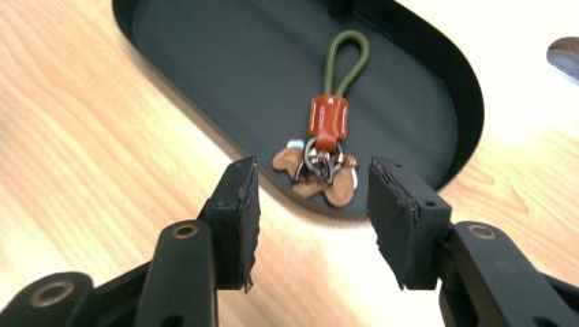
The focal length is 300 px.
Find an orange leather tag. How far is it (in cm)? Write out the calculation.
Location: (328, 112)
Endpoints: (326, 150), (330, 95)
Apparent size = √((330 - 326)² + (150 - 95)²) = 55 px
True size ≈ 3.9 cm
Distance from the camera = focal length × true size / apparent size = 300 × 3.9 / 55 = 21.3 cm
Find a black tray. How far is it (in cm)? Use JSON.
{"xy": [235, 51], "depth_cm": 24.1}
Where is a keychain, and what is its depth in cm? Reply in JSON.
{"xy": [320, 166], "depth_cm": 19.6}
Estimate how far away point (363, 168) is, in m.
0.202
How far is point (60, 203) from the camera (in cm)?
20.3
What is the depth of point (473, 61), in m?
0.230
